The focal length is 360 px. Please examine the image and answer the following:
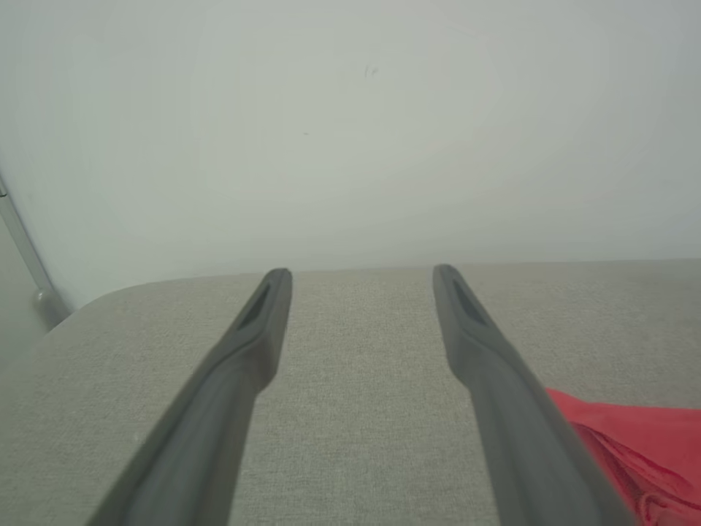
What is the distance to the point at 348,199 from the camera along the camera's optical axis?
0.639 metres

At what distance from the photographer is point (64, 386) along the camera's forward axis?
34.2 cm

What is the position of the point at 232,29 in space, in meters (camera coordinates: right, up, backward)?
(-0.176, 0.348, -0.527)

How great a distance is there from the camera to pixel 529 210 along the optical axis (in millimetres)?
631

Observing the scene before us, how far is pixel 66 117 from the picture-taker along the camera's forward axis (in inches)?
23.59

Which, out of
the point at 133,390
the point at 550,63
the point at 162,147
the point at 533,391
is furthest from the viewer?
the point at 162,147

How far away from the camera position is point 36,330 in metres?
0.737

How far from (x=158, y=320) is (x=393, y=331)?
0.883 ft

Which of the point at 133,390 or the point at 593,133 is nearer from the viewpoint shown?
the point at 133,390

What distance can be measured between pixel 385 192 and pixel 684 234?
0.602 meters

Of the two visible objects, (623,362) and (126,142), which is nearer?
(623,362)

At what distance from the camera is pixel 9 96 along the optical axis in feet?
1.926

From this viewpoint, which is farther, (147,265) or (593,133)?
(147,265)

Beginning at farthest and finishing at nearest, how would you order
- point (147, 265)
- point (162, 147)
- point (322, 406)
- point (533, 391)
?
point (147, 265), point (162, 147), point (322, 406), point (533, 391)

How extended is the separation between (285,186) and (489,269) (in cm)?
37.2

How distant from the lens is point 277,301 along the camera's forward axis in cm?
9.1

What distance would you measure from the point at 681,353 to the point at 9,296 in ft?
3.308

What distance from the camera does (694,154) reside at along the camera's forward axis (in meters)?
0.570

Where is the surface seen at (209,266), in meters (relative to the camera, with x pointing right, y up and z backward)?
(-0.276, -0.006, -0.720)

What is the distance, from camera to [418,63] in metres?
0.533

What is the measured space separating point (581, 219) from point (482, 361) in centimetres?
70.2

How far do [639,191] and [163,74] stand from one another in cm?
83.9

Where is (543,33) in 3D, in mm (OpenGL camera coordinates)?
(293, 350, -504)
